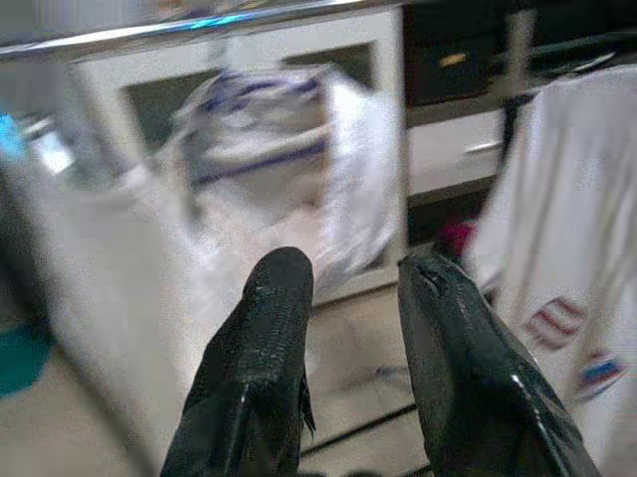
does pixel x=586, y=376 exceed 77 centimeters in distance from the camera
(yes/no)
no
